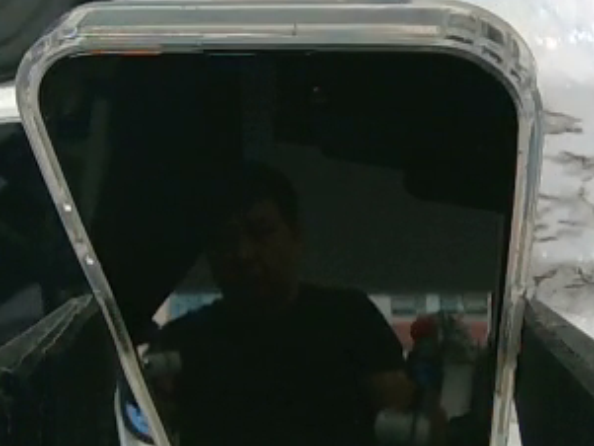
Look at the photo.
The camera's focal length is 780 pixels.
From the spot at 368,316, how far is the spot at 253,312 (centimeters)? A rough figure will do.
2 centimeters.
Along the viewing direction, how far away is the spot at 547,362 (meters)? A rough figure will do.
0.12 meters.
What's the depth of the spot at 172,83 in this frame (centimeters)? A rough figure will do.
11 centimeters.
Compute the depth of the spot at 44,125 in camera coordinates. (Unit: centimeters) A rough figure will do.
12 centimeters.
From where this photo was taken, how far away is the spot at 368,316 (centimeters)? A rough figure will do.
14 centimeters.
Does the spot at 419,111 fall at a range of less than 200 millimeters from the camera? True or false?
True.
